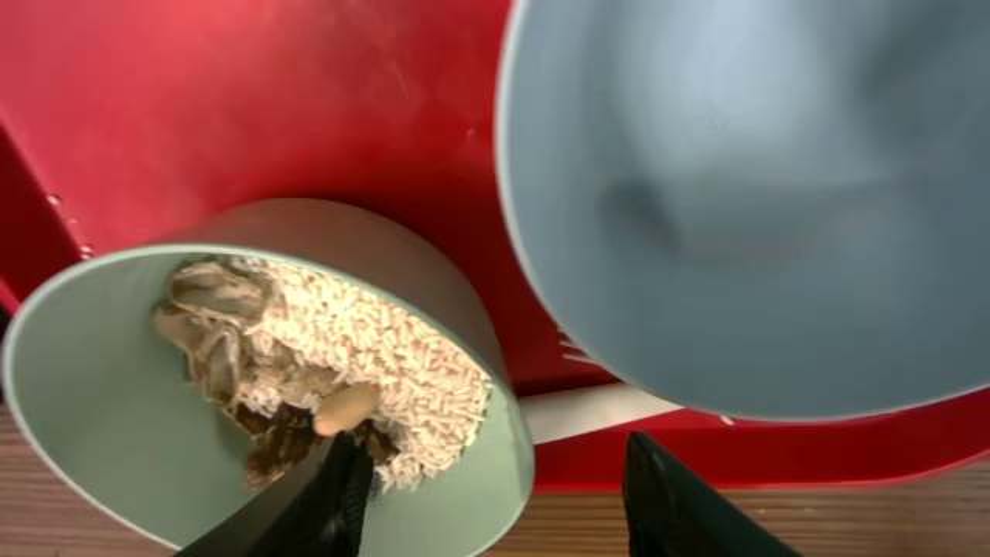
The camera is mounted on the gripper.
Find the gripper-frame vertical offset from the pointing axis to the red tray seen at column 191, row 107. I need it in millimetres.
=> up by 57 millimetres
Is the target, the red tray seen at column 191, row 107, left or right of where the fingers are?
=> left
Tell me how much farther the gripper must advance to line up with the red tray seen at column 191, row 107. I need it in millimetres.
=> 53 millimetres
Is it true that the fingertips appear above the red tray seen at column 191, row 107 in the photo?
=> no
